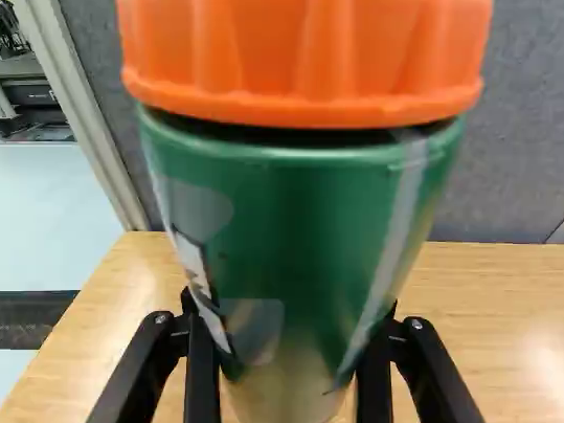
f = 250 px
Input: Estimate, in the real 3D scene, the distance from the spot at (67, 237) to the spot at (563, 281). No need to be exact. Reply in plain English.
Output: ~200 cm
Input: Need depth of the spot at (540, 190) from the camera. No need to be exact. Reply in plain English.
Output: I'd estimate 42 cm.
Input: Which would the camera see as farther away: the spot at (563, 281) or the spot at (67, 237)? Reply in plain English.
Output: It would be the spot at (67, 237).
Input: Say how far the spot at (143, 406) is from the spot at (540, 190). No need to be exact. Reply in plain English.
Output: It's about 62 cm.
